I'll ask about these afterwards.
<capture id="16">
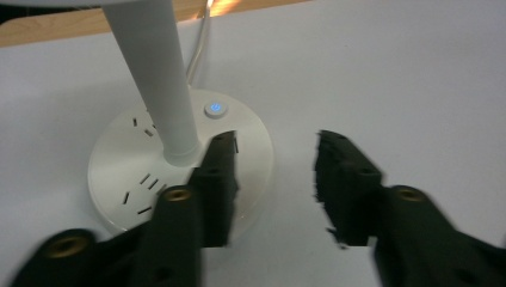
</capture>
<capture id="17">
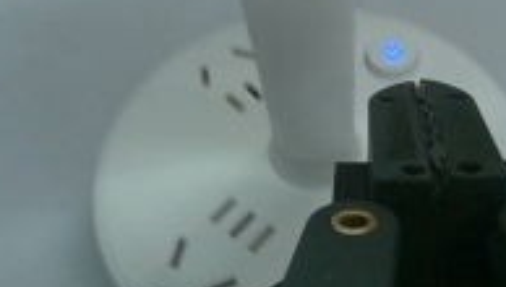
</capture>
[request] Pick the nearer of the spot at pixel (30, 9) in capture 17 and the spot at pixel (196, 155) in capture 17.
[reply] The spot at pixel (196, 155) in capture 17 is nearer the lens.
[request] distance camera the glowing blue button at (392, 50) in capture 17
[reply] 6.6 in, roughly.
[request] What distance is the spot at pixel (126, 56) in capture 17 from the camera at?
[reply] 8.9 in, roughly.
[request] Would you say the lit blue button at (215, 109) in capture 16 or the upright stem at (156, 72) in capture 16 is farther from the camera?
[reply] The lit blue button is further away.
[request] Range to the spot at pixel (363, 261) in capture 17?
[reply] The depth is 2.6 in.
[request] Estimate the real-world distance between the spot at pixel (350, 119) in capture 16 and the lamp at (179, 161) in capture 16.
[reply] approx 5.9 in
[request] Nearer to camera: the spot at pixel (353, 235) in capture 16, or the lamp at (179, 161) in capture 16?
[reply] The nearer one is the spot at pixel (353, 235) in capture 16.
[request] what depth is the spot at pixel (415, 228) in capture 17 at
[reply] The depth is 3.0 in.
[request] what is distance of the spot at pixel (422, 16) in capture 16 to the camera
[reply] It's about 13.1 in away.
